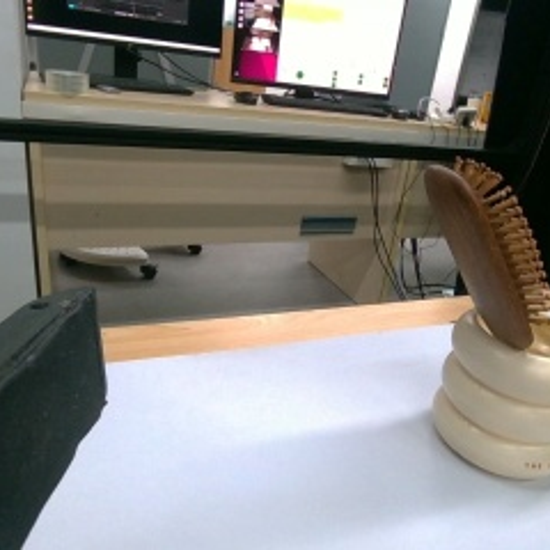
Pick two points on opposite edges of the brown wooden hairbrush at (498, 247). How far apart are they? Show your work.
True span ≈ 4.6 cm
Endpoints: (459, 265), (530, 234)
Span in pixels = √((530 − 459)² + (265 − 234)²) = 77 px
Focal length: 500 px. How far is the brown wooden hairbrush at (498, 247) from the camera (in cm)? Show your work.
Distance = focal length × true span ÷ span in pixels = 500 × 4.6 ÷ 77 = 29.9 cm
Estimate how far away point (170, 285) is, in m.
2.020
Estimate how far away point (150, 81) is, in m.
1.655
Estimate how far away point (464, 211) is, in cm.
28.6
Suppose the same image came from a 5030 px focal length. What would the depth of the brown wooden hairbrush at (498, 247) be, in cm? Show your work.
Distance = focal length × true span ÷ span in pixels = 5030 × 4.6 ÷ 77 = 300.5 cm
